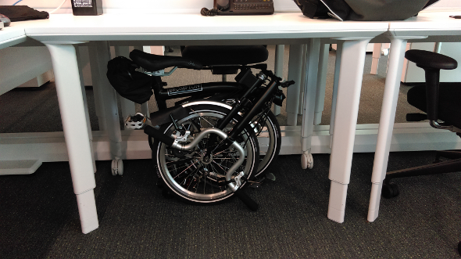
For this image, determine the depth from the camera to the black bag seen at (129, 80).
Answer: ~1.77 meters
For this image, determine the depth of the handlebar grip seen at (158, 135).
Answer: ~1.78 meters
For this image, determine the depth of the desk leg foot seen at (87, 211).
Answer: ~1.70 meters
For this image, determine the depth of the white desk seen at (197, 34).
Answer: ~1.46 meters
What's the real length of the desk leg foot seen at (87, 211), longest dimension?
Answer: ~0.15 meters
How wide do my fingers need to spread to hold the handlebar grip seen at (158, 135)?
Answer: ~0.03 meters
